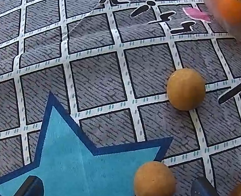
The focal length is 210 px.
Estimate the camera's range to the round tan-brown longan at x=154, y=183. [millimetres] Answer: 104 mm
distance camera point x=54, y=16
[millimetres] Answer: 167 mm
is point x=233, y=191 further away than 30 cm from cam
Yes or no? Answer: no
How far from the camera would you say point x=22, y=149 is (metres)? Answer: 0.129 m
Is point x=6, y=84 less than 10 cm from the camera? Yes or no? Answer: no
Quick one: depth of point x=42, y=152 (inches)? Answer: 5.1 in
